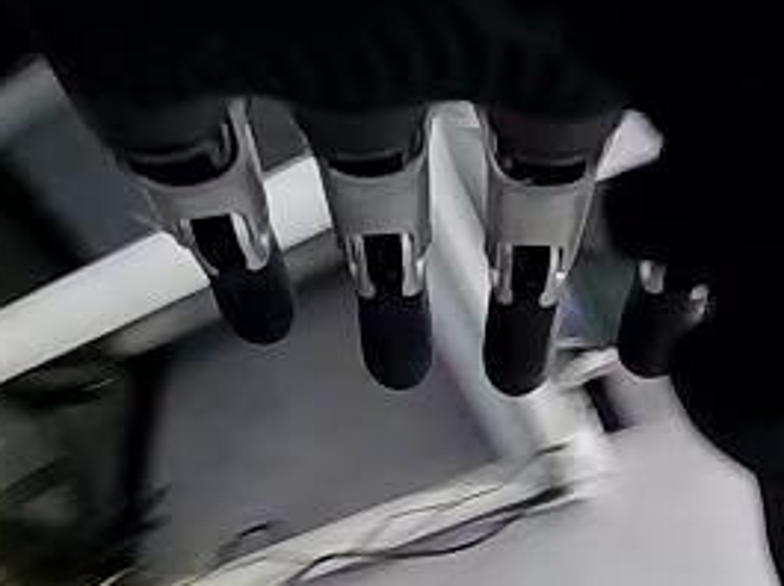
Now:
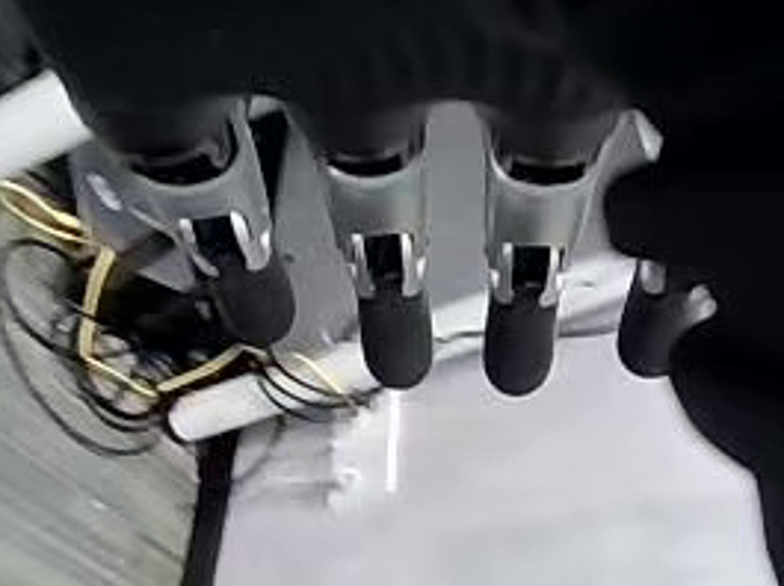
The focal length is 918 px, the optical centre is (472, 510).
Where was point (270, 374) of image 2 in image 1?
out of view
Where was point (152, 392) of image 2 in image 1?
out of view
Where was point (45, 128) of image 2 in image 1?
out of view
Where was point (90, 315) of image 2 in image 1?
out of view
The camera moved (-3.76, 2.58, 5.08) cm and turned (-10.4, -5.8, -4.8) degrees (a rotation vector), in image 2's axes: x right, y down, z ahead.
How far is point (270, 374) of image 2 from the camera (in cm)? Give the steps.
In image 1: out of view, so can't triangulate
Estimated depth ≈ 98.4 cm
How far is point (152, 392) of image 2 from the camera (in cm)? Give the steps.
In image 1: out of view, so can't triangulate
Estimated depth ≈ 97.5 cm
